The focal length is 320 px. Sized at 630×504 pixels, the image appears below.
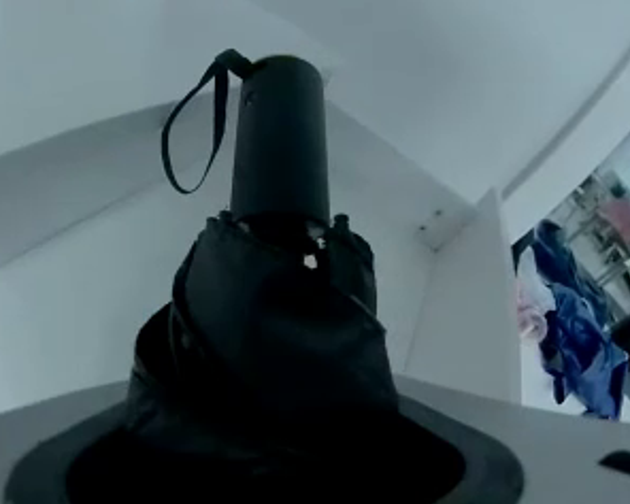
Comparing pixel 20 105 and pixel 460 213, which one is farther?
pixel 460 213

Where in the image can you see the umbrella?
(271, 294)

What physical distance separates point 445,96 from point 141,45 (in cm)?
63.7

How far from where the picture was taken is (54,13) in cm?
14.8

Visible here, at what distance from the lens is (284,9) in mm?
637

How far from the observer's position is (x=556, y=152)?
1.875 ft

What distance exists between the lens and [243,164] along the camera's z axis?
4.82 inches

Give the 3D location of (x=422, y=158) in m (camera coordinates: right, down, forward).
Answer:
(0.254, -0.213, 0.724)

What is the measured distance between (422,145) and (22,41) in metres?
0.737

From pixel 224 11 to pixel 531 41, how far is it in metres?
0.579

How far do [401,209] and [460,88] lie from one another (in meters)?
0.370

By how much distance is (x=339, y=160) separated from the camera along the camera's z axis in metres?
0.437

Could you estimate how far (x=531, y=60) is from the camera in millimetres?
522

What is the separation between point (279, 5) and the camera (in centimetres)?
63.5

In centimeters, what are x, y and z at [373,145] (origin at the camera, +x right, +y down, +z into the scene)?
(8.1, -14.1, 41.9)

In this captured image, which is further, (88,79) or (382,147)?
(382,147)

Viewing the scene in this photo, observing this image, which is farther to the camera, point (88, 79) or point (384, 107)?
point (384, 107)

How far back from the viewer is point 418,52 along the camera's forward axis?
60.1cm
